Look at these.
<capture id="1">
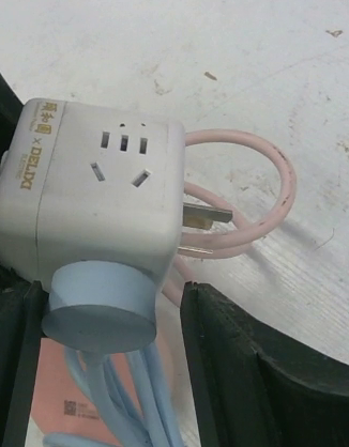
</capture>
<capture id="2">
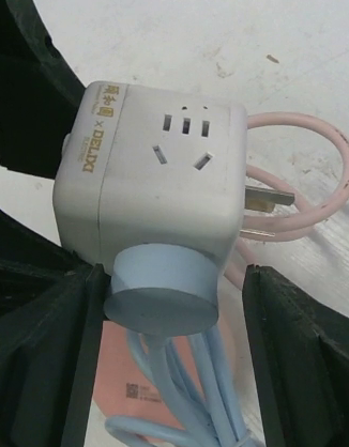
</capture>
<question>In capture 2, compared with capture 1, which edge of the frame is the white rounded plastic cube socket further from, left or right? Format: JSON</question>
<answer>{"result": "left"}</answer>
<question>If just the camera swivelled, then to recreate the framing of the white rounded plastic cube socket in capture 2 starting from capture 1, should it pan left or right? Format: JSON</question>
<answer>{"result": "left"}</answer>
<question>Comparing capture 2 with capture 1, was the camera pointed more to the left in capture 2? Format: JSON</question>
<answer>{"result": "yes"}</answer>
